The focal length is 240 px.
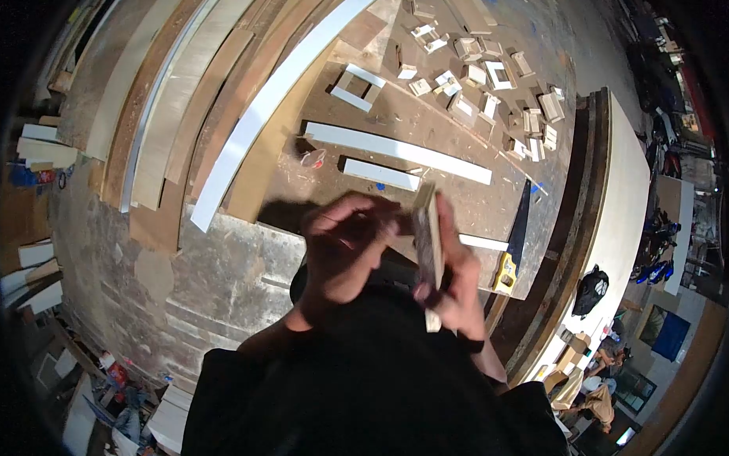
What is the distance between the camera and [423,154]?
627mm

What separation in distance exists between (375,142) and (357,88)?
160 millimetres

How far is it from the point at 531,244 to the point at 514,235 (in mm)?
108

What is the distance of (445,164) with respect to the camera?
25.17 inches

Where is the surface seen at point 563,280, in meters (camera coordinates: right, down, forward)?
(1.085, 0.288, 0.975)

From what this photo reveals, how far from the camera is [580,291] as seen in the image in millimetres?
866

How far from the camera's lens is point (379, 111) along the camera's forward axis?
589 millimetres

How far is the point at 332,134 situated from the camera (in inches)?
22.87

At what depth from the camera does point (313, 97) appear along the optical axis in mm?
559

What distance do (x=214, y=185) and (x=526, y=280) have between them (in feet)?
3.47

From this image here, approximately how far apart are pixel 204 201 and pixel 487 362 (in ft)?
2.30

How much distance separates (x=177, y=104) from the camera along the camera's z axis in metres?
0.44

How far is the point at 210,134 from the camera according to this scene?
51.9 centimetres

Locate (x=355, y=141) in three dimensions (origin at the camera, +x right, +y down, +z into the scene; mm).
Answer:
(-23, -219, 593)

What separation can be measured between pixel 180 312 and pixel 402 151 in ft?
5.20

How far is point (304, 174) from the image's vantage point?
0.60 metres

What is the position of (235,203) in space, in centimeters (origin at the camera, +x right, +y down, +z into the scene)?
(-33.5, -6.4, 56.9)

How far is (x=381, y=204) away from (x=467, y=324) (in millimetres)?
173
